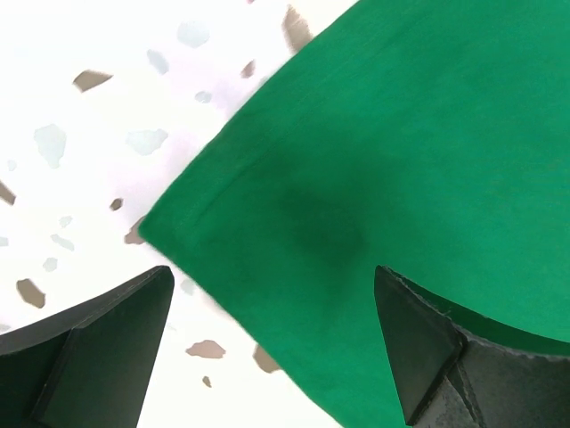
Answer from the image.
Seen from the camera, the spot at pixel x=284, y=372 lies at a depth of 189 mm.
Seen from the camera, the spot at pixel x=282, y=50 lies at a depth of 142 mm.
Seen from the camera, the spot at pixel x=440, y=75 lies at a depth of 139 mm.
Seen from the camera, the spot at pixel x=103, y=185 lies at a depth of 167 mm.
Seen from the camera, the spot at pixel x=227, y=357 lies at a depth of 191 mm.
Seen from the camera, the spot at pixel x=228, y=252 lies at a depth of 171 mm.
